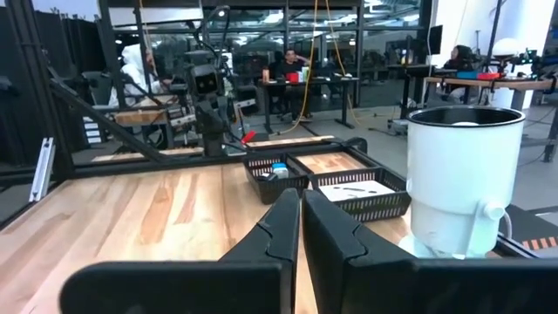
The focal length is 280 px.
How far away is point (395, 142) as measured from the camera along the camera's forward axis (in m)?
3.600

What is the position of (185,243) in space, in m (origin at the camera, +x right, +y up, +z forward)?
(-0.139, -0.132, 0.427)

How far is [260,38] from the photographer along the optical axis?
4444 millimetres

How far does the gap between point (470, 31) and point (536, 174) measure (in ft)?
7.016

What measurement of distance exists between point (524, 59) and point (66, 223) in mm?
3866

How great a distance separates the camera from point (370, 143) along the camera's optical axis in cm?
360.4

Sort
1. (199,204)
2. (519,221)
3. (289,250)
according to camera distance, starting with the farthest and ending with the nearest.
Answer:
(519,221) > (199,204) > (289,250)

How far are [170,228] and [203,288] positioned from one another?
1.564 feet

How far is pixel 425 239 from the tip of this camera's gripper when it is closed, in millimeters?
262

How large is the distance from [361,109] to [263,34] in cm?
205.9

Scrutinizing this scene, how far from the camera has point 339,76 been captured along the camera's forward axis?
4416 mm

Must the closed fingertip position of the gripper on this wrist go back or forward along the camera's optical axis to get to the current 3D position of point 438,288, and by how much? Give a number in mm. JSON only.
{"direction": "back", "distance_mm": 74}

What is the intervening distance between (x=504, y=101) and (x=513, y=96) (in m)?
0.113

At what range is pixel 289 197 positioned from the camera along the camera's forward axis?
0.320 ft

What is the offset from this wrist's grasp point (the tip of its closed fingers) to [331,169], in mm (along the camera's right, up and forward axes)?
(121, -15, 584)

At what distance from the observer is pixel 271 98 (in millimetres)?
4406

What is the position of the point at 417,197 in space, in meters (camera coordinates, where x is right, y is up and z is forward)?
(0.150, -0.045, 0.304)

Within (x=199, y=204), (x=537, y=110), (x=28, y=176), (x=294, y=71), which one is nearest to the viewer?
(x=199, y=204)

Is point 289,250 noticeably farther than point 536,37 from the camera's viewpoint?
No

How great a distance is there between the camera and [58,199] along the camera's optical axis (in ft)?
1.924

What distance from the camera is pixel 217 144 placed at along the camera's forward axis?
2.471 ft

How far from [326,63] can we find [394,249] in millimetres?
4805

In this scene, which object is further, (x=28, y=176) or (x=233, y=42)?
(x=233, y=42)

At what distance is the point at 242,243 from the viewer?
0.066 meters

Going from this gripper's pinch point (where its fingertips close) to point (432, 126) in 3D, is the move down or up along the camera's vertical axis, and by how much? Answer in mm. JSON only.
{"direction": "up", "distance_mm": 48}

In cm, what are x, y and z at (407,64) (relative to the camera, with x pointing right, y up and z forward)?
(184.4, 130.1, 400.8)

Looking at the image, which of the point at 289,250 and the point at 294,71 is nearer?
the point at 289,250
